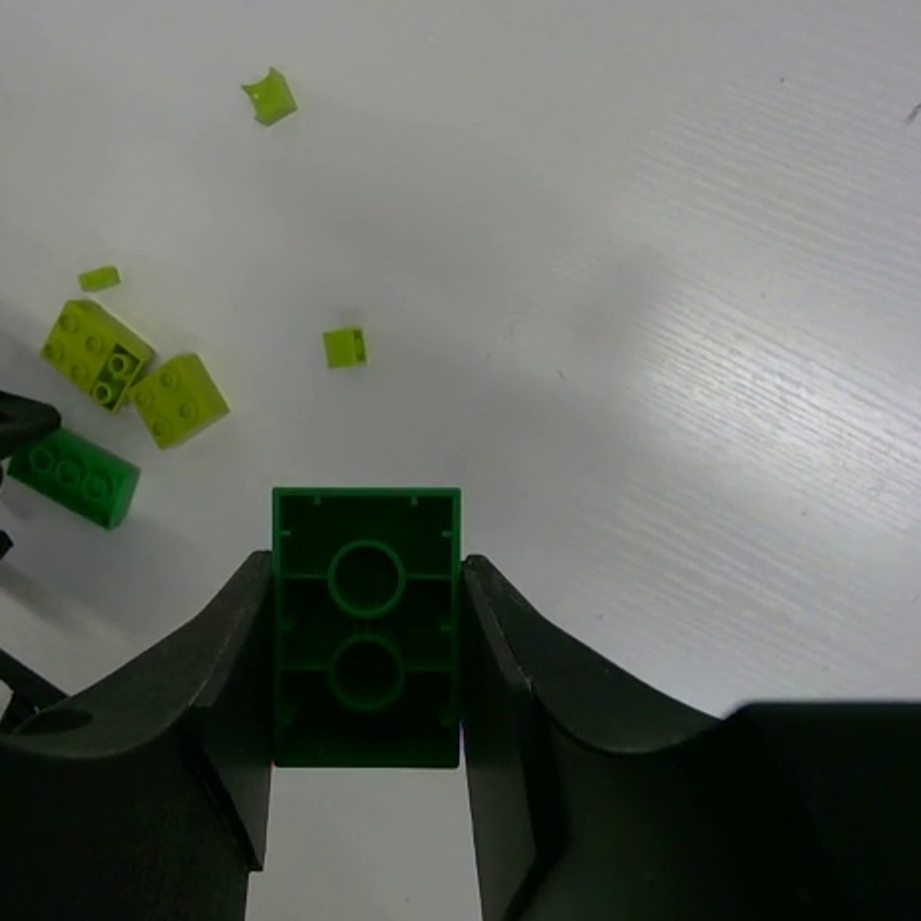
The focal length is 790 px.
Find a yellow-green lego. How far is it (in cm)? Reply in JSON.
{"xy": [94, 349], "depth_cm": 35.5}
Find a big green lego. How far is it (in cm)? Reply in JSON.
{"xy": [363, 557], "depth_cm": 13.0}
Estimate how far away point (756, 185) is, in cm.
28.8
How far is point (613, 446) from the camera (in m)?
0.317
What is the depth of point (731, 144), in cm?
28.9
